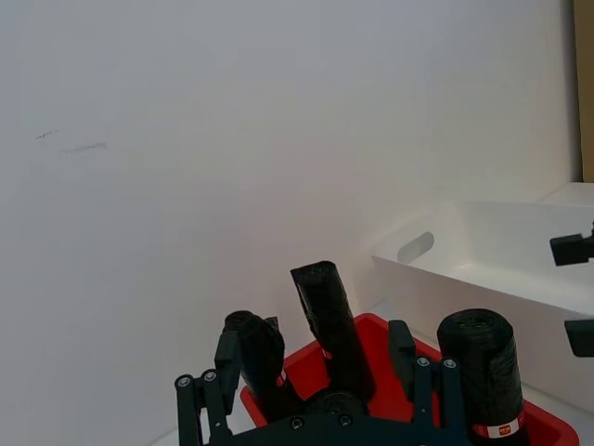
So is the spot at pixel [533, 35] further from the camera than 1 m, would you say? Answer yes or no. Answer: no
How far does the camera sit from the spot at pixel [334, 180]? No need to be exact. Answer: It's roughly 0.52 m from the lens.
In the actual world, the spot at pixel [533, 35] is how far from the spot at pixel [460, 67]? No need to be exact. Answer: About 0.21 m, straight-line.
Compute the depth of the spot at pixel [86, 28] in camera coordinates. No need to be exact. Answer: I'd estimate 0.37 m.
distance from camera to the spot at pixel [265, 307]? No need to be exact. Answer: Roughly 0.50 m.
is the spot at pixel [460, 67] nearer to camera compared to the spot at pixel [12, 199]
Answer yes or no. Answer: no
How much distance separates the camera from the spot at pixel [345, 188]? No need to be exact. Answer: I'd say 0.53 m.
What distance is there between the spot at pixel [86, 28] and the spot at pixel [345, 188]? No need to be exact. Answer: About 0.36 m apart.
